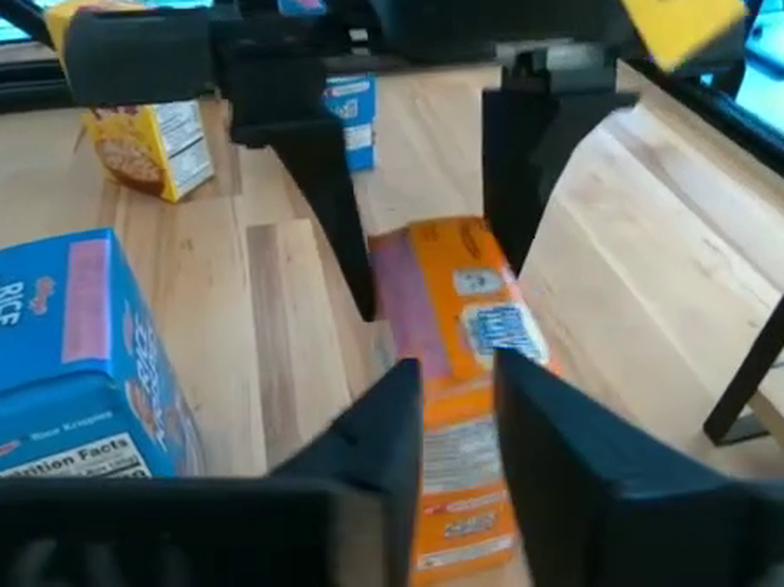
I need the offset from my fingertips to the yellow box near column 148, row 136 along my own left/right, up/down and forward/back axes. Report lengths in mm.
Left: 181 mm; up: 11 mm; forward: 283 mm.
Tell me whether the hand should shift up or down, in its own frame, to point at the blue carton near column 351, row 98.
Up.
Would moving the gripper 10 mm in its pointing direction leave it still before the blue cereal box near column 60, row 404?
Yes.
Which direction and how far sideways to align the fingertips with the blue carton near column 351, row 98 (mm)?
Left: 50 mm.
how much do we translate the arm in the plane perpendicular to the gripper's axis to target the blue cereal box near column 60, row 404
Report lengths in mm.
Left: 97 mm; down: 24 mm.
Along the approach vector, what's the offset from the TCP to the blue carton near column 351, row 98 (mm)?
318 mm.
